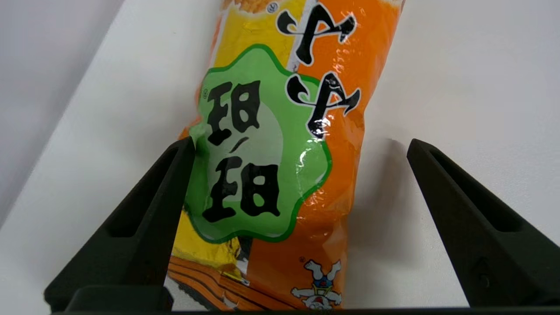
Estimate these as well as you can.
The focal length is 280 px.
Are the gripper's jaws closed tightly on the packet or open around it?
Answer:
The jaws are open, with one on either side of the packet.
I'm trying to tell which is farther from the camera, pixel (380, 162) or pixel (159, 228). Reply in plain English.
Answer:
That's pixel (380, 162).
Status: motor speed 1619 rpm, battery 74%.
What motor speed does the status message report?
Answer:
The status message reports a motor speed of 1619 rpm.
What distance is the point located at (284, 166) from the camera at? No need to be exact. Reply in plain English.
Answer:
Roughly 10 cm.
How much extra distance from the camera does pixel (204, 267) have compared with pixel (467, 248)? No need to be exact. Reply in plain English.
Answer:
by 3 cm
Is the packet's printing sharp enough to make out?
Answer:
Yes, the large black characters on the packet are clear enough to make out.
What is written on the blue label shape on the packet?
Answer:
The label shape is green, with black characters on it.
